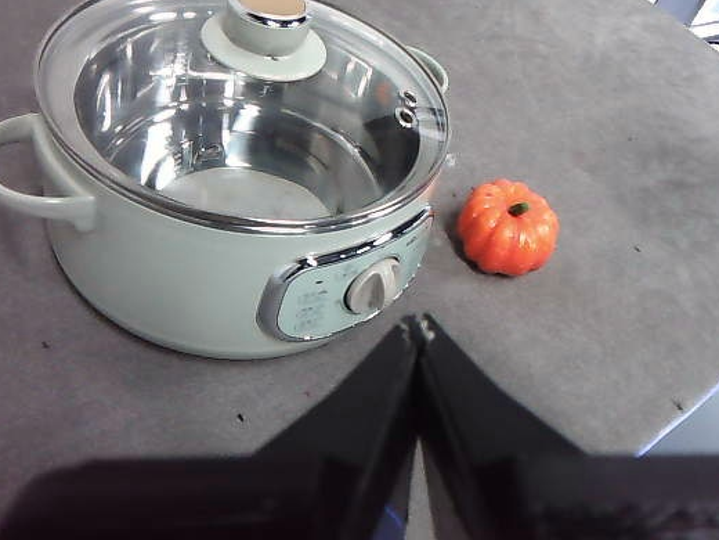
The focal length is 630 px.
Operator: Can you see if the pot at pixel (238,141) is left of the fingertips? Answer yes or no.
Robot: yes
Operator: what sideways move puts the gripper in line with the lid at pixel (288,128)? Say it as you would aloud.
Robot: left four inches
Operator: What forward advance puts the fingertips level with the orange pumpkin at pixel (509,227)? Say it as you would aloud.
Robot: thirteen inches
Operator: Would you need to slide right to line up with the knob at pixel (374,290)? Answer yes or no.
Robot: no
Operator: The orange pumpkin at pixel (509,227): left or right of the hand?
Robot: right
